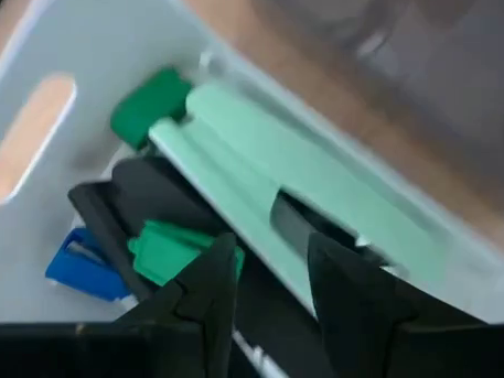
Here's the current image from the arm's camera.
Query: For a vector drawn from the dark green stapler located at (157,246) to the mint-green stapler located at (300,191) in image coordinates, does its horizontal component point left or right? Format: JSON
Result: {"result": "right"}
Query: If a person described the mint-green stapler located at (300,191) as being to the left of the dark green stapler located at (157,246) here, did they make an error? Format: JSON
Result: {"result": "yes"}
